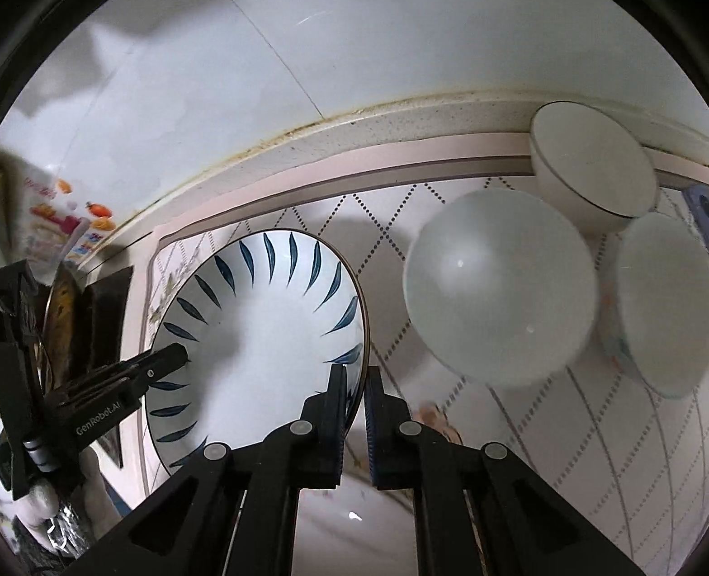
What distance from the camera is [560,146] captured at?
14.0 centimetres

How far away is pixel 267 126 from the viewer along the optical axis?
0.781 feet

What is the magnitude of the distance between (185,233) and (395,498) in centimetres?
40.0

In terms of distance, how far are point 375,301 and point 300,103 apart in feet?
0.631

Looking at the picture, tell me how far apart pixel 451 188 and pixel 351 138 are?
0.355 feet

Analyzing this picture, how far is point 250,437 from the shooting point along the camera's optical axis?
0.483 feet

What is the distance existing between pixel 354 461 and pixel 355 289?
0.435ft

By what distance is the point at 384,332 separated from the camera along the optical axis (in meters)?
0.204

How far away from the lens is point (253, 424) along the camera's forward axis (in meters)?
0.150

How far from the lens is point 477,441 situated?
157 mm

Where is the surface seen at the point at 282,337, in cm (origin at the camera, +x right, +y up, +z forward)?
(-4.3, -2.9, 16.1)

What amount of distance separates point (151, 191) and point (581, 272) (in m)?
0.480

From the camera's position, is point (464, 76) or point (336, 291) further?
point (464, 76)

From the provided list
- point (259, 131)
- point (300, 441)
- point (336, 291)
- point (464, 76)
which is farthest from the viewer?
point (259, 131)

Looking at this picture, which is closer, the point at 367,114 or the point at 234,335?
the point at 234,335

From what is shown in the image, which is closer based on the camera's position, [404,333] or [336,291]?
[336,291]

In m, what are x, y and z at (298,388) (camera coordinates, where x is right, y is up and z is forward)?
(-0.032, -0.056, 0.147)

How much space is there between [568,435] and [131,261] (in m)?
0.656

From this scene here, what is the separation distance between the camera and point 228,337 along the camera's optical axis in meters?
0.176

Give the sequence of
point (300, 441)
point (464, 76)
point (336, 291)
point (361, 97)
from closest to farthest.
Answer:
point (300, 441), point (336, 291), point (464, 76), point (361, 97)

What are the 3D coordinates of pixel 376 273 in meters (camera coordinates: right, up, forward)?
(0.018, 0.011, 0.221)

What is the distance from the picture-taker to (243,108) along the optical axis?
0.689ft

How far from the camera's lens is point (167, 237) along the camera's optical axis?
36.0 cm
